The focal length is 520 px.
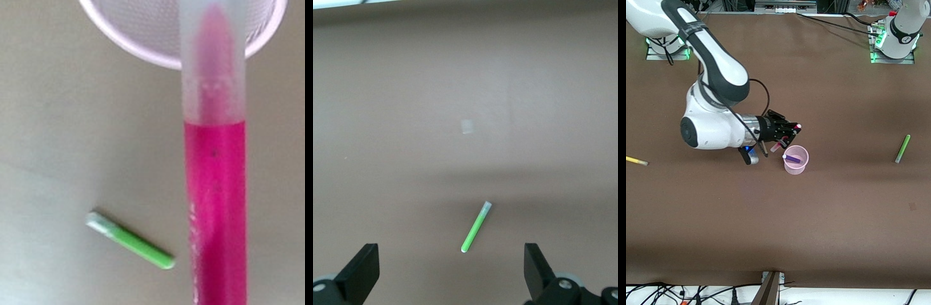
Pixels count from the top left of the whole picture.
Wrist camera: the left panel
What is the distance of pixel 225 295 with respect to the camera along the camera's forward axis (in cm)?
12.8

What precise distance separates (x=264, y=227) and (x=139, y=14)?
1.191 feet

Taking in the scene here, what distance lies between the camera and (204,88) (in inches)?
4.56

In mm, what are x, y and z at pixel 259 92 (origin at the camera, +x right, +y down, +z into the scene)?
(81, -46, 392)

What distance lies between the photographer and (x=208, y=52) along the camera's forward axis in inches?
4.48

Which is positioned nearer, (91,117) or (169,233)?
(91,117)

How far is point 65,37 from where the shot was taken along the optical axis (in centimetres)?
39.4

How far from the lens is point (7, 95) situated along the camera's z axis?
1.516 feet

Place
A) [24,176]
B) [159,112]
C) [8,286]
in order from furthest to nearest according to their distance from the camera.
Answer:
[8,286] > [24,176] > [159,112]

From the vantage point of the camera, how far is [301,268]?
0.62 meters

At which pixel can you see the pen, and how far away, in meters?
(217, 214), 0.122 meters

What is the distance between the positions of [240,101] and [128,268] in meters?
0.62

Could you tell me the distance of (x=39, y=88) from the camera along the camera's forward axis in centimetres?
44.6

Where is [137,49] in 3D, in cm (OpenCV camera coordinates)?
(-0.6, -4.6, 24.7)

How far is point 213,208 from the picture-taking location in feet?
0.40

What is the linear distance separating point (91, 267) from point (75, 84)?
37.0cm

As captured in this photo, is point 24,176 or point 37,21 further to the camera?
point 24,176

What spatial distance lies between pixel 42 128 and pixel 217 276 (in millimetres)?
384
